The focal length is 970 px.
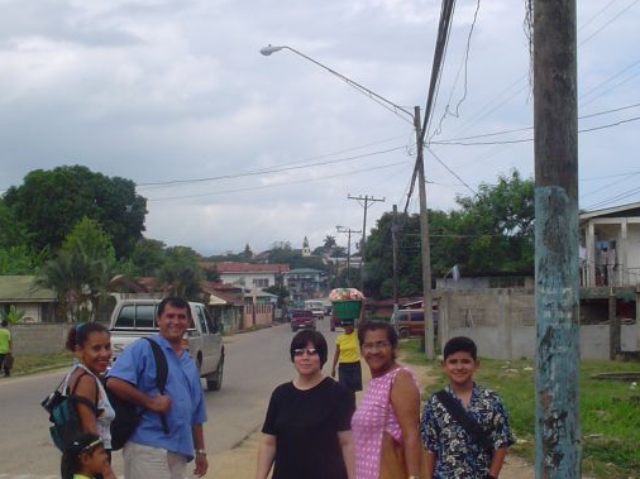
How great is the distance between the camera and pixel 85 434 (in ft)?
16.6

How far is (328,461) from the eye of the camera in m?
5.35

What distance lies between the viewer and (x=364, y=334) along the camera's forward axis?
17.2 feet

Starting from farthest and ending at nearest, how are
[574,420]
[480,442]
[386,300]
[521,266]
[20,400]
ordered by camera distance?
[386,300] > [521,266] > [20,400] > [480,442] > [574,420]

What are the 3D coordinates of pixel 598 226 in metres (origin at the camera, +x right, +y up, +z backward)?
(11.65, 0.53, -40.40)

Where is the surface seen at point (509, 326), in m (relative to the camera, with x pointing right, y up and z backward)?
(6.14, -2.83, -31.38)

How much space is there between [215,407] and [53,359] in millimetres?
20291

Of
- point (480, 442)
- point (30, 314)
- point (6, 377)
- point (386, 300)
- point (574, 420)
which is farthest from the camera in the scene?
point (386, 300)

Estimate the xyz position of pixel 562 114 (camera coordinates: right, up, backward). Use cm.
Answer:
(118, 61, -470)

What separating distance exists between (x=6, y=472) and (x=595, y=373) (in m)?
16.4

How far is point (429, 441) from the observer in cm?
583

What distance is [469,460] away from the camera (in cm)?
569

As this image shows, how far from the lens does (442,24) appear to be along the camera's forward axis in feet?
37.8

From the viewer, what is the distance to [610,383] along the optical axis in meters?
20.8

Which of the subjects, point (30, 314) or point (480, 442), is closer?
point (480, 442)

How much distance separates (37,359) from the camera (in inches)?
1483

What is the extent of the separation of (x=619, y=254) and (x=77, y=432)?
119 ft

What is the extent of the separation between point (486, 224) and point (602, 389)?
35867mm

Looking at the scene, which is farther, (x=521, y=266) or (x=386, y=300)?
(x=386, y=300)

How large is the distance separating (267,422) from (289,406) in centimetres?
16

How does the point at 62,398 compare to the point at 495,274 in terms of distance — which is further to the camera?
the point at 495,274

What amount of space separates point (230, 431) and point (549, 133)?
443 inches

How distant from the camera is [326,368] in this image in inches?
1158
